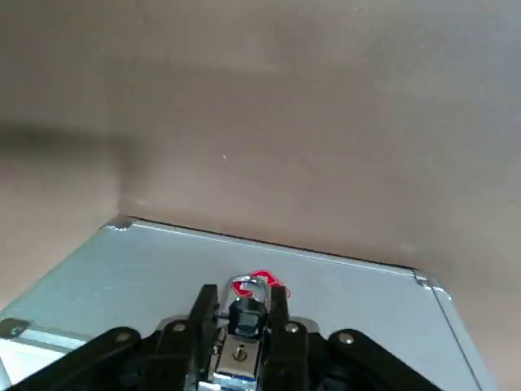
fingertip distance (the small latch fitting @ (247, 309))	24 millimetres
